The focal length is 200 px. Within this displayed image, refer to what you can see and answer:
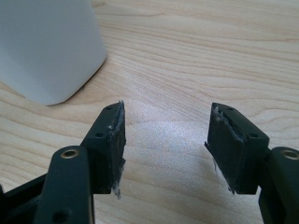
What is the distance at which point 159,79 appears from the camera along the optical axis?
14.9 cm

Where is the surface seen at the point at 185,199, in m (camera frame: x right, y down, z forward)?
(0.019, 0.046, 0.107)

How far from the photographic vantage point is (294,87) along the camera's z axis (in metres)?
0.13

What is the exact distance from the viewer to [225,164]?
0.09m

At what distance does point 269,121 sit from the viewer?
4.87 inches

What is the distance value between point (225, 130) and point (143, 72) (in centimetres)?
8.7

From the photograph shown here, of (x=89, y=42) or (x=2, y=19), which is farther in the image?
(x=89, y=42)

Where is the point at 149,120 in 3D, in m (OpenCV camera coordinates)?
(0.000, 0.006, 0.133)

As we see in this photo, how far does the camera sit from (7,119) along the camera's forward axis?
0.479ft

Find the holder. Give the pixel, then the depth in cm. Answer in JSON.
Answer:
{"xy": [28, 47], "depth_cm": 10.3}

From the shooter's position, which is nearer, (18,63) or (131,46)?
(18,63)

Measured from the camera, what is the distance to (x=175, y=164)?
117mm

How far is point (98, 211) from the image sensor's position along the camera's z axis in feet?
0.36

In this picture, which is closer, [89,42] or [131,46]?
[89,42]

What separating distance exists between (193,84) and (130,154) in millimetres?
65

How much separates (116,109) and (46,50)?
0.180 ft

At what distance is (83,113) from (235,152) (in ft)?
0.34

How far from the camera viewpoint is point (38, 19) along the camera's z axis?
0.10 m
